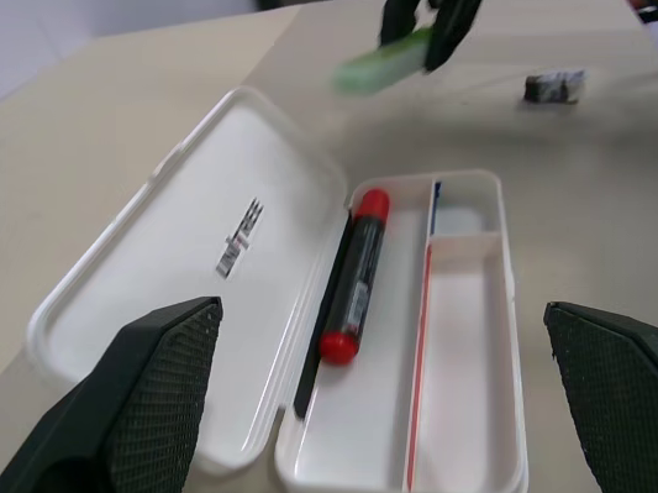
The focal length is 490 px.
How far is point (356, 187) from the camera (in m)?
0.308
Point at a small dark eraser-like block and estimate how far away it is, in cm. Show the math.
Position in the image: (548, 88)
Opposite edges: (525, 87), (583, 87)
Span in the image = 583 − 525 = 58 px
Physical span ≈ 3.9 cm
Distance from the camera = focal length × physical span ÷ span in the image = 490 × 3.9 ÷ 58 = 32.9 cm
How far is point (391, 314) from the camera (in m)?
0.224
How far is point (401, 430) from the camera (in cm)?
17.9
